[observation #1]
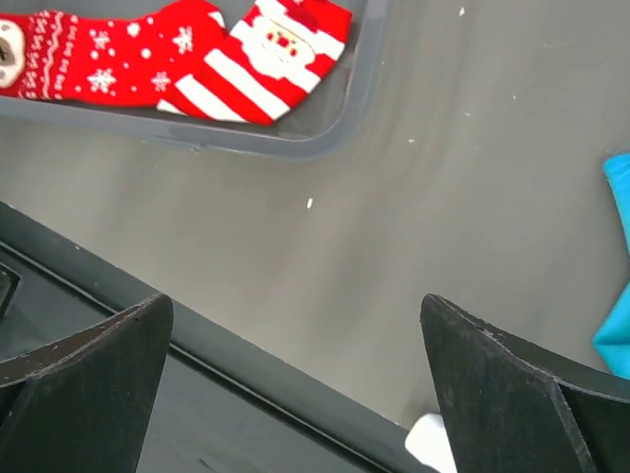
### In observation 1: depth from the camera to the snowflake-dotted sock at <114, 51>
About 350 millimeters from the camera.

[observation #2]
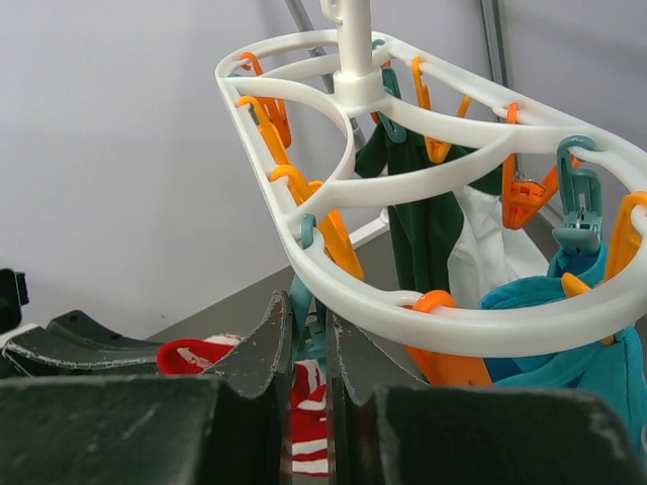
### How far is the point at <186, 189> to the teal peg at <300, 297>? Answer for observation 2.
Best guess: 664 millimeters.

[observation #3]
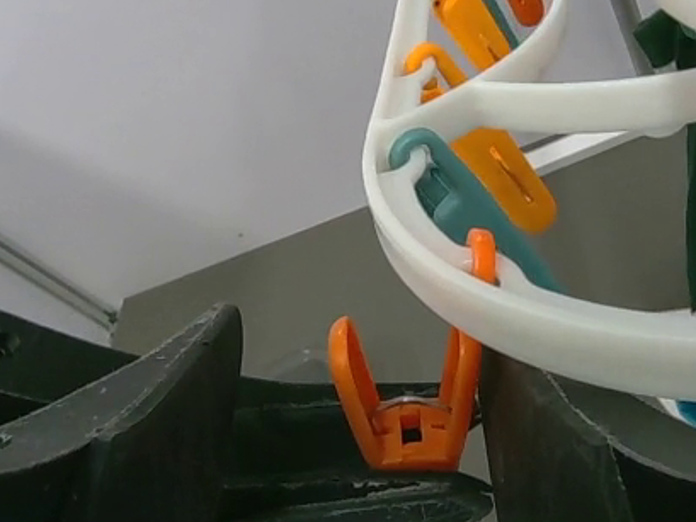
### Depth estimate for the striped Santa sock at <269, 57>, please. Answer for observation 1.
It's roughly 326 millimeters from the lens.

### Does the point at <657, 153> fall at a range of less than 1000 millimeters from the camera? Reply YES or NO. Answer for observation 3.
YES

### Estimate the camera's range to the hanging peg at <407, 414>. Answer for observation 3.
About 149 millimeters.

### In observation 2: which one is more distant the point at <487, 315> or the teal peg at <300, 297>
I think the teal peg at <300, 297>.

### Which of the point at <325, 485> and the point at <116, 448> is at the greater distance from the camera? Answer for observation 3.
Looks like the point at <325, 485>.

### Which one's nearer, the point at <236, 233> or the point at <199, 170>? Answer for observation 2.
That would be the point at <199, 170>.

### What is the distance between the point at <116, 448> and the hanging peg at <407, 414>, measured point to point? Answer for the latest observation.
The distance is about 83 millimeters.

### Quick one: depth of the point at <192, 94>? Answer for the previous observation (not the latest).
About 626 millimeters from the camera.

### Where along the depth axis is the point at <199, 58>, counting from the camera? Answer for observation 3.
Roughly 785 millimeters from the viewpoint.

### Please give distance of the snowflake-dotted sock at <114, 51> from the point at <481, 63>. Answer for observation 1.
Best guess: 299 millimeters.

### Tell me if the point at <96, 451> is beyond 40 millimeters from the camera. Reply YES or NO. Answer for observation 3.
YES

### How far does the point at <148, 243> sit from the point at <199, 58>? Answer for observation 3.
Best guess: 381 millimeters.

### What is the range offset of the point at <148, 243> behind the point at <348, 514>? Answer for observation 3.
Estimated 918 millimeters.

